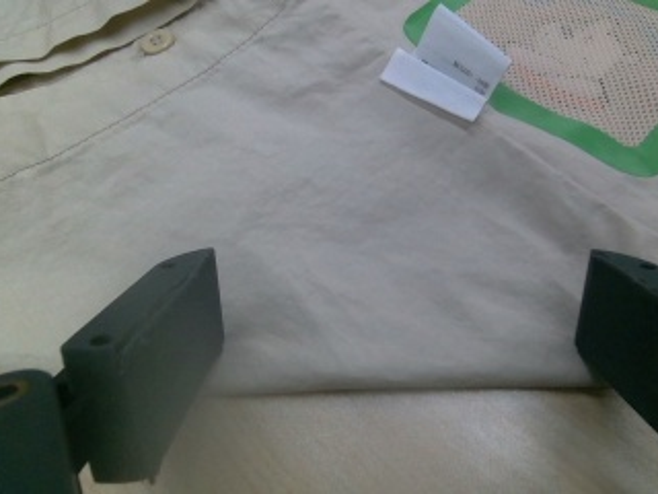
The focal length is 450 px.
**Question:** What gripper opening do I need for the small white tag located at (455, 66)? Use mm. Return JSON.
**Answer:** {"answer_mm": 25}

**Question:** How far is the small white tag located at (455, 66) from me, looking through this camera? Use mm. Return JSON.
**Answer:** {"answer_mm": 123}

